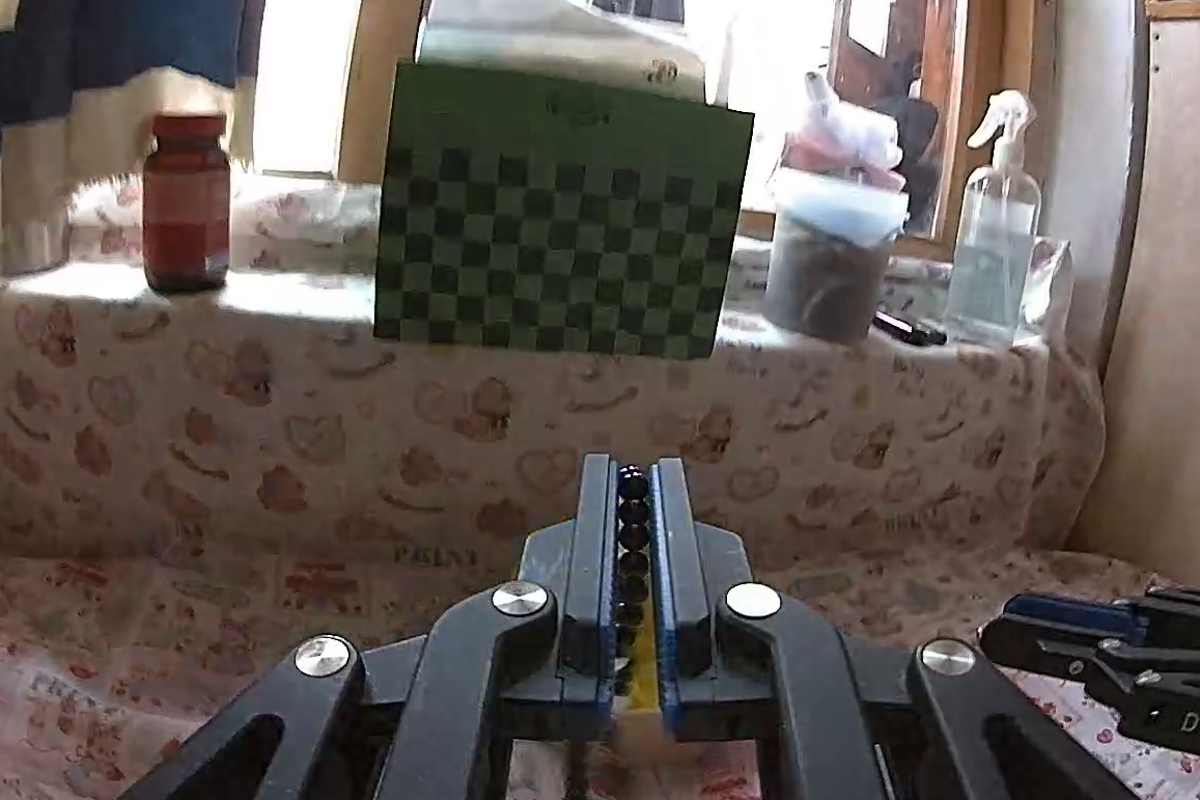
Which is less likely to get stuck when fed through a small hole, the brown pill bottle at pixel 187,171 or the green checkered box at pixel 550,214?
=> The brown pill bottle.
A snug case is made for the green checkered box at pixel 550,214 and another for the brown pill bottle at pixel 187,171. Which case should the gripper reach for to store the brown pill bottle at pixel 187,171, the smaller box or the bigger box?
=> The smaller box.
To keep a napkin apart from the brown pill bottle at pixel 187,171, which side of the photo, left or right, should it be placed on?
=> Right.
